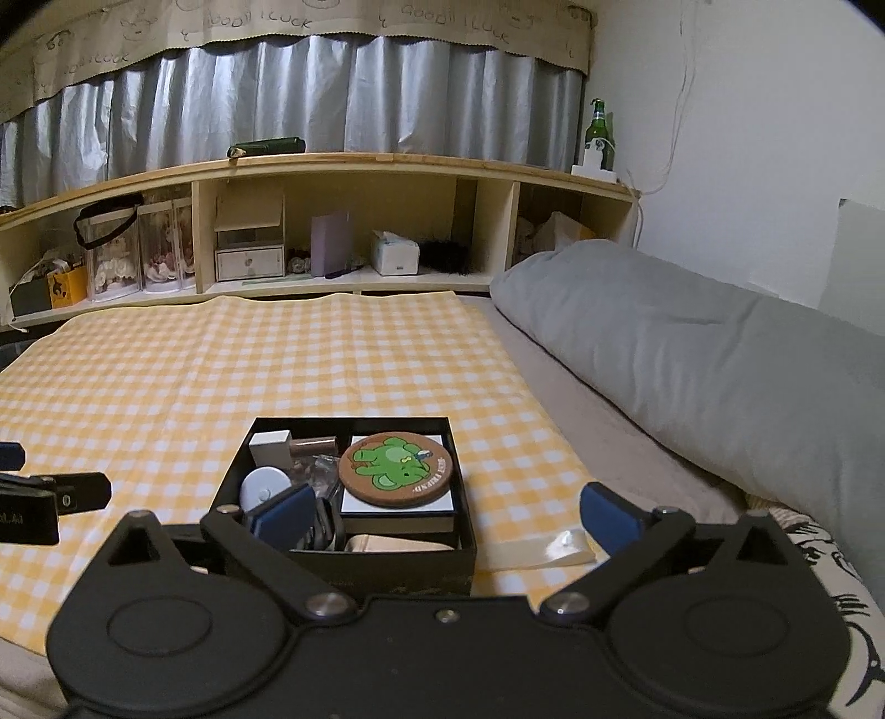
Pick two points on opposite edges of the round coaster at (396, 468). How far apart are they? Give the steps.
Actual span ~ 9.7 cm
Edge pixels: (338, 470), (453, 470)
Span in the image = 453 - 338 = 115 px
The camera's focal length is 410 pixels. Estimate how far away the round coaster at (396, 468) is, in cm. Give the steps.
Distance = focal length * actual span / span in the image = 410 * 9.7 / 115 = 34.6 cm
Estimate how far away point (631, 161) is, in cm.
90.6
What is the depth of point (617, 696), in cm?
3.6
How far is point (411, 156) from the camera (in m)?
0.750
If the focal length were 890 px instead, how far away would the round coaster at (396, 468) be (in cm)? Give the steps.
Distance = focal length * actual span / span in the image = 890 * 9.7 / 115 = 75.1 cm
